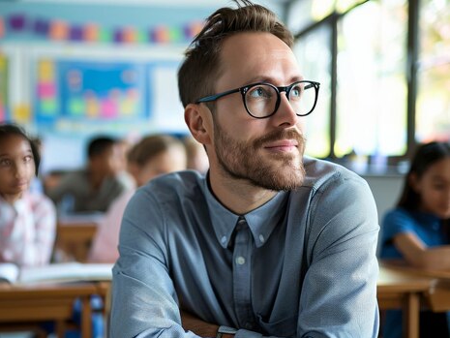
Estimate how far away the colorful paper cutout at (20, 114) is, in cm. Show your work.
Endpoints: (11, 113), (31, 113)
Physical size ≈ 19.9 cm
Size in pixels = 31 − 11 = 20 px
Focal length ≈ 610 px
Depth = focal length × physical size ÷ size in pixels = 610 × 19.9 ÷ 20 = 607.0 cm
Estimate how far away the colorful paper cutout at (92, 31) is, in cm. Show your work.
Endpoints: (90, 23), (90, 41)
Physical size ≈ 18.9 cm
Size in pixels = 41 − 23 = 18 px
Depth = focal length × physical size ÷ size in pixels = 610 × 18.9 ÷ 18 = 640.5 cm
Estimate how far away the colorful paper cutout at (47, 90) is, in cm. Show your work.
Endpoints: (37, 90), (55, 90)
Physical size ≈ 19.3 cm
Size in pixels = 55 − 37 = 18 px
Depth = focal length × physical size ÷ size in pixels = 610 × 19.3 ÷ 18 = 654.1 cm
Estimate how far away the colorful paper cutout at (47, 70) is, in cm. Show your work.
Endpoints: (46, 59), (46, 81)
Physical size ≈ 22.6 cm
Size in pixels = 81 − 59 = 22 px
Depth = focal length × physical size ÷ size in pixels = 610 × 22.6 ÷ 22 = 626.6 cm
